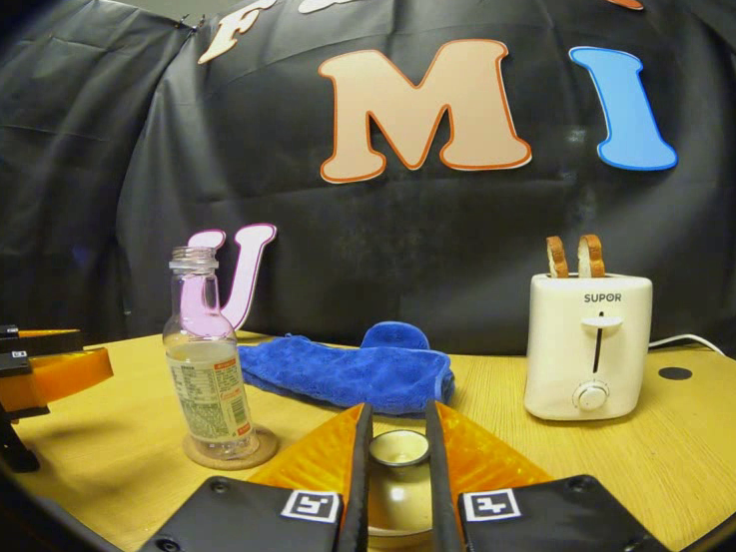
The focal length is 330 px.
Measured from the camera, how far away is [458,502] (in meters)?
0.064

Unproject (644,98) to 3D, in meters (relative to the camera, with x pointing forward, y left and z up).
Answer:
(0.353, -0.526, 0.398)

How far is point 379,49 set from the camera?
1.746ft

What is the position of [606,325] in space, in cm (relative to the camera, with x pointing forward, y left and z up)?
(23.2, -21.6, -5.4)

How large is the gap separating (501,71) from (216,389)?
69.8 centimetres

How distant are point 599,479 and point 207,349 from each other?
343mm

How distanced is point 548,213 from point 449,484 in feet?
1.787

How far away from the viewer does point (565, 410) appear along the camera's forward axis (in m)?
0.258

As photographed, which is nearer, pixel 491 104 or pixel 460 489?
pixel 460 489

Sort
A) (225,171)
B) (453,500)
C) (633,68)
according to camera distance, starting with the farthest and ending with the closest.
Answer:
(225,171) > (633,68) > (453,500)

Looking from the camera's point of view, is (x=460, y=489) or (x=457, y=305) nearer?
(x=460, y=489)

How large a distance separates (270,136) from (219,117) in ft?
0.865

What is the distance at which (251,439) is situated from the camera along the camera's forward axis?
25.6 centimetres

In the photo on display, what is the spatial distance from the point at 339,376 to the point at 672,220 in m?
0.638

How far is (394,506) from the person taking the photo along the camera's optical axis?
0.283ft

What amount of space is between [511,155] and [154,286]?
1.044 metres

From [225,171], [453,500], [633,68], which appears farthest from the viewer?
[225,171]

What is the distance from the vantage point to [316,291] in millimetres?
691

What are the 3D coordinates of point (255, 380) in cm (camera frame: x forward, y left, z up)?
(43.2, 17.0, -17.5)

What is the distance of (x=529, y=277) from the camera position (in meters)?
0.516

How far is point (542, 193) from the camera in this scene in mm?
485

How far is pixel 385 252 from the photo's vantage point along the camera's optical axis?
2.008ft

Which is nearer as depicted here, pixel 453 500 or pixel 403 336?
pixel 453 500
